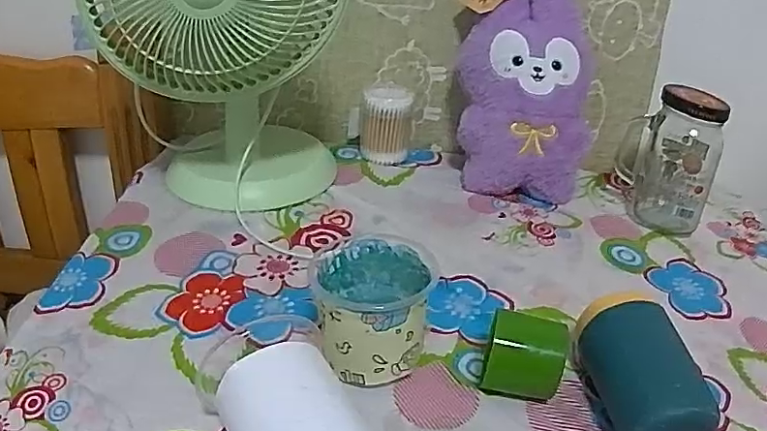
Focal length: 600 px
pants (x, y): no pants visible
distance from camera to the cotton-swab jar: 0.622 m
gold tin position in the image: no gold tin in this image
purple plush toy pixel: (526, 89)
